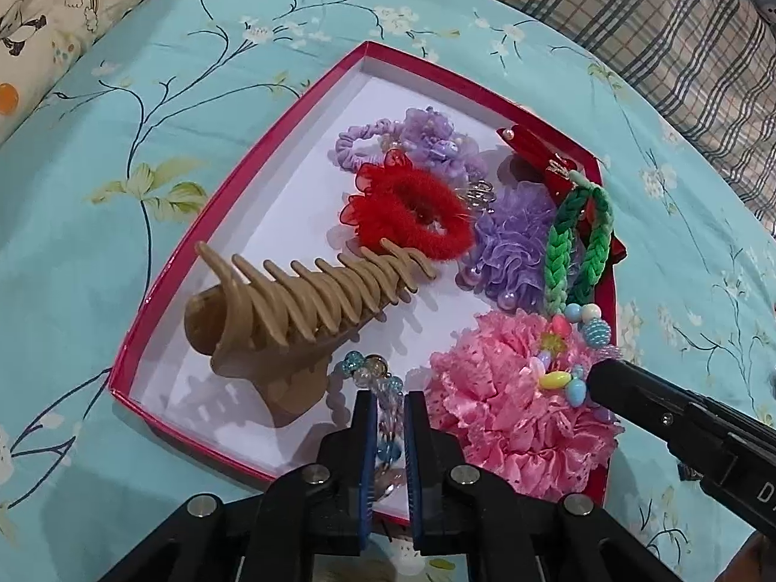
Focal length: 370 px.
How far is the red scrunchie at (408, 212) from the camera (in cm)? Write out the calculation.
True span: about 6.6 cm
Opposite edges: (356, 181), (461, 256)
Span in the image = sqrt((461 - 356)^2 + (256 - 181)^2) = 129 px
Distance = focal length * true span / span in the image = 370 * 6.6 / 129 = 18.9 cm
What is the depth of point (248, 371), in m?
0.095
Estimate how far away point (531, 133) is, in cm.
26.0
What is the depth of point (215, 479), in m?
0.118
